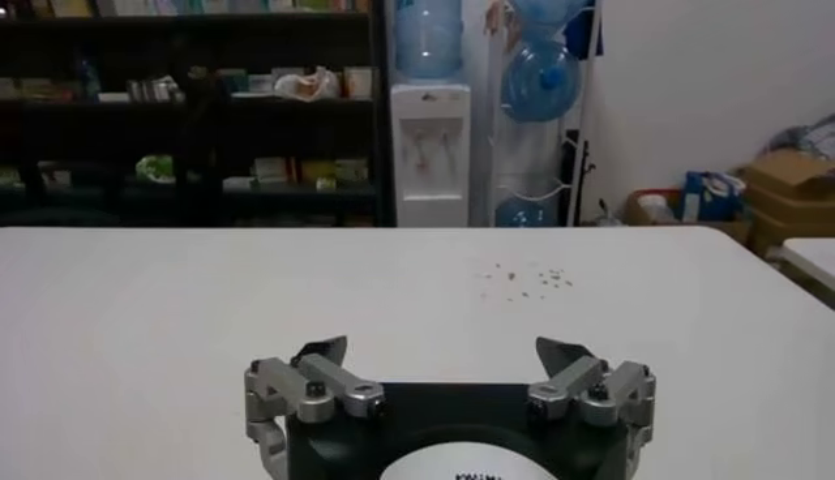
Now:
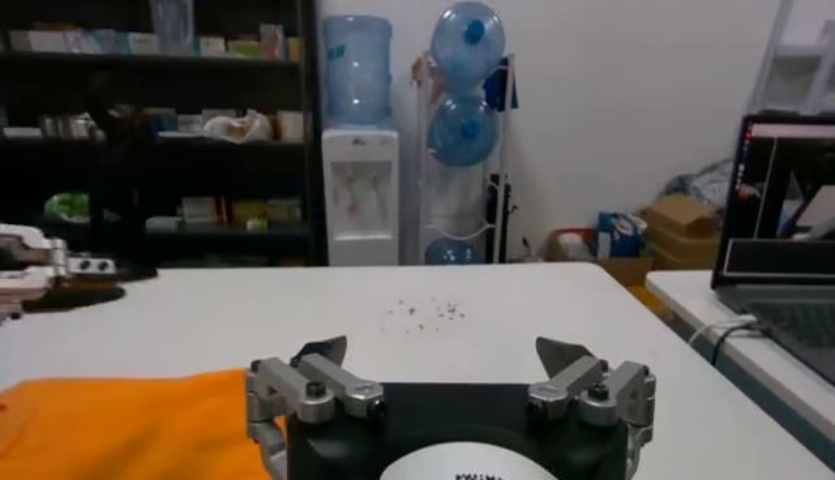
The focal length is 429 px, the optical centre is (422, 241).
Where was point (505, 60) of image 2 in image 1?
[592, 2]
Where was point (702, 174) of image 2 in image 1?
[819, 125]
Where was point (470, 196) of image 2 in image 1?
[543, 154]
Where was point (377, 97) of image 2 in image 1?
[448, 48]
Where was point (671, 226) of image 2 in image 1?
[776, 187]
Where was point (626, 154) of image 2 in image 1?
[725, 105]
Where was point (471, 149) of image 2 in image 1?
[550, 102]
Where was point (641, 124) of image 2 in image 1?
[746, 69]
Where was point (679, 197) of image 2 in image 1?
[787, 153]
